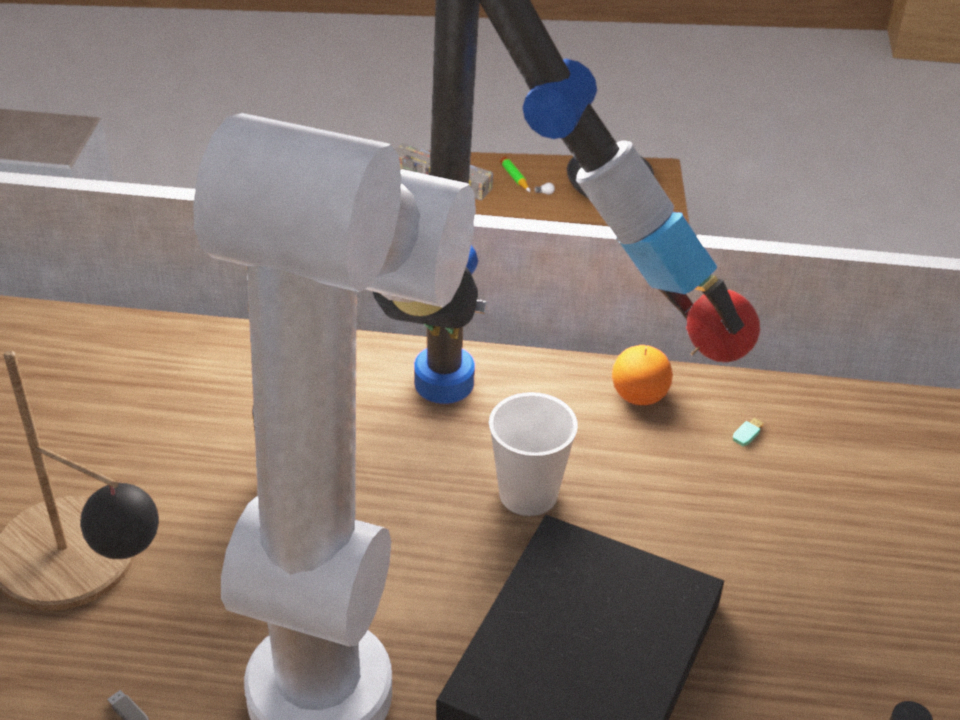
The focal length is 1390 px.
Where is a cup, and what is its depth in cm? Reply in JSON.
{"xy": [531, 433], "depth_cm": 144.3}
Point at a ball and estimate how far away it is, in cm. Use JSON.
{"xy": [119, 521], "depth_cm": 117.8}
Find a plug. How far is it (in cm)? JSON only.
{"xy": [747, 432], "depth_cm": 151.7}
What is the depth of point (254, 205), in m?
0.895
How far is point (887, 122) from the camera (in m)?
3.492
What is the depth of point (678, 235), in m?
1.285
